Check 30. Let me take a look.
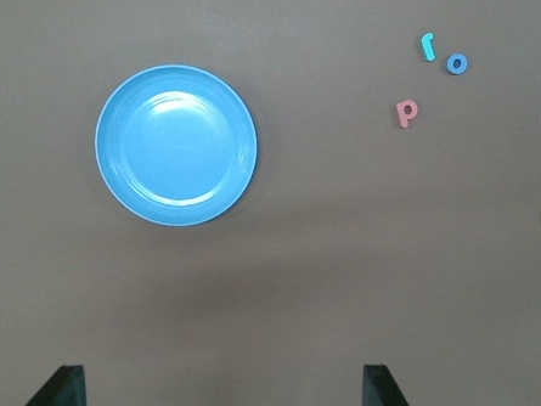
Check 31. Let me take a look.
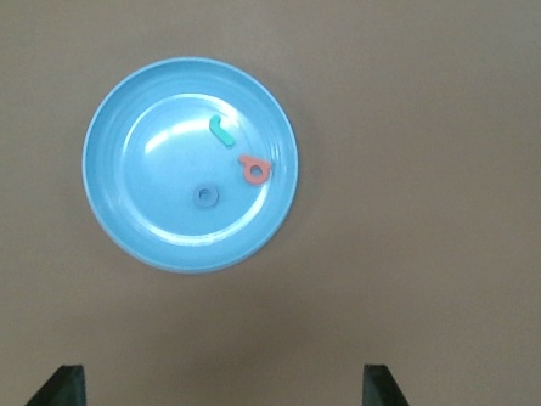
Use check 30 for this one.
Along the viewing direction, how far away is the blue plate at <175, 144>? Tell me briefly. Looks like 592 mm.
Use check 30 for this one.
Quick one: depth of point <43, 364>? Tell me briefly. 647 mm from the camera.
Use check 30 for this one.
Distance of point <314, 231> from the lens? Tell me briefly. Depth: 630 mm.
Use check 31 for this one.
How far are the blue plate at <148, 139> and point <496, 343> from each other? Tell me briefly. roughly 417 mm
